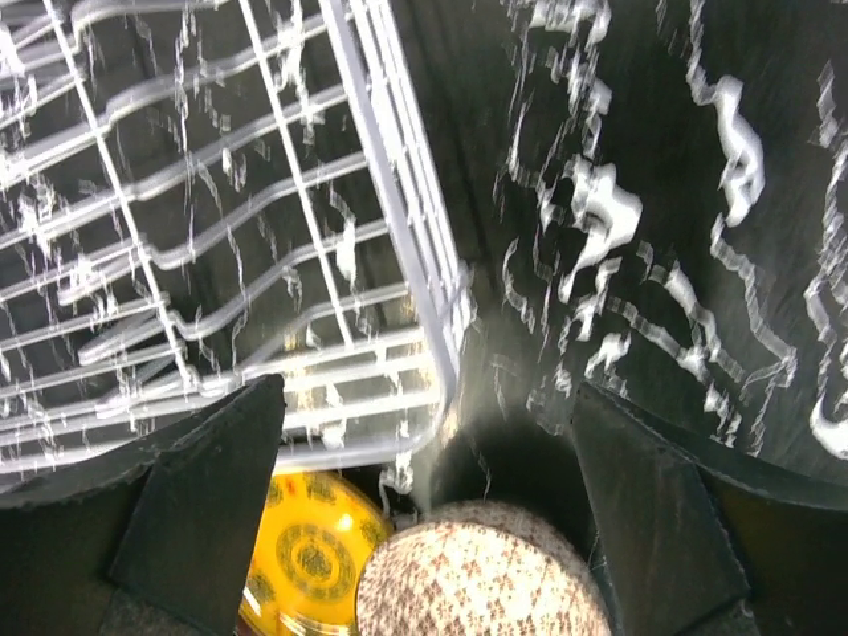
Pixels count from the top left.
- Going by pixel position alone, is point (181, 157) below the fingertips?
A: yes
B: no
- B
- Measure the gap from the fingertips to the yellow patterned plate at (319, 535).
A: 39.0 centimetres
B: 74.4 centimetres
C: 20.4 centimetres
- C
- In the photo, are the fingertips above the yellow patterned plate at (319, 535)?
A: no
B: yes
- B
